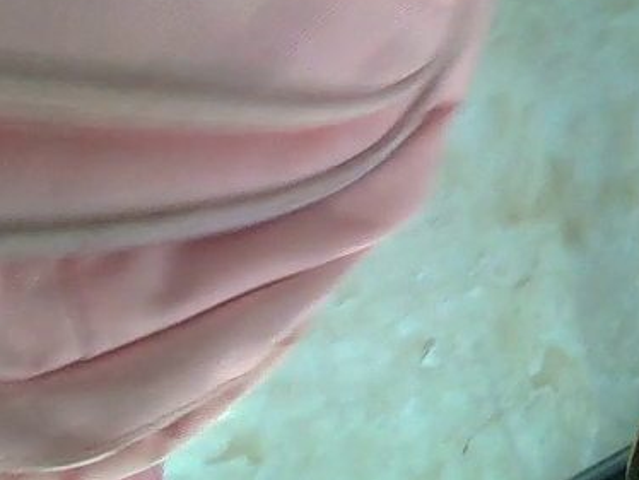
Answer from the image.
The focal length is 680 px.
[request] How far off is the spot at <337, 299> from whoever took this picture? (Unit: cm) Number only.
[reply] 28.0
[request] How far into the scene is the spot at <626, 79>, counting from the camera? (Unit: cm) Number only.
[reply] 41.9
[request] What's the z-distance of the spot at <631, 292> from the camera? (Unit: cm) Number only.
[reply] 45.2
